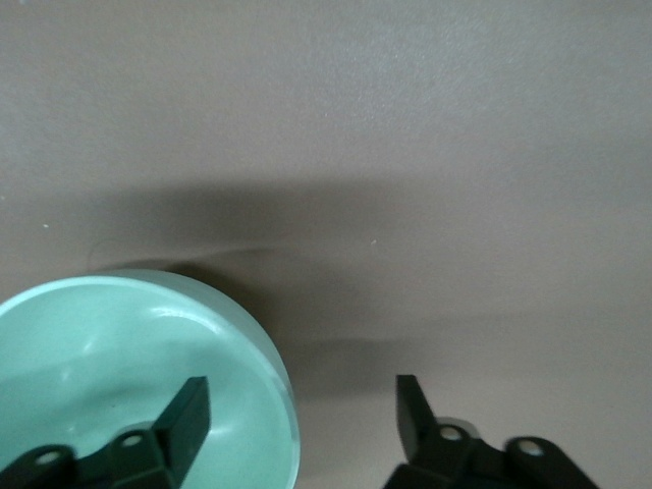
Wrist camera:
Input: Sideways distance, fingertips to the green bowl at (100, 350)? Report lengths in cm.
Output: Left 9.8 cm.
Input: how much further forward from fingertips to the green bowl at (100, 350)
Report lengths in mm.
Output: 25 mm.
